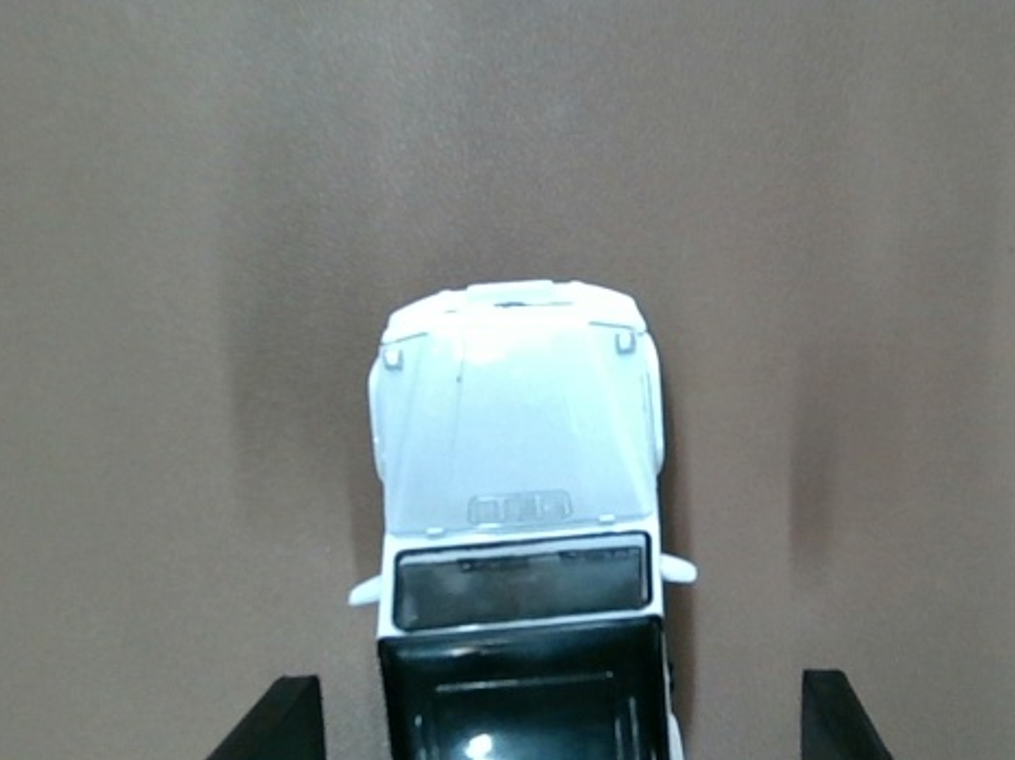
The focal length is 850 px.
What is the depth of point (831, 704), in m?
0.14
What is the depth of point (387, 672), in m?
0.12
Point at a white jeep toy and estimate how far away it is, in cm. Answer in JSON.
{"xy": [518, 561], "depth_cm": 13.4}
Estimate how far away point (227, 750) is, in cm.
12.5
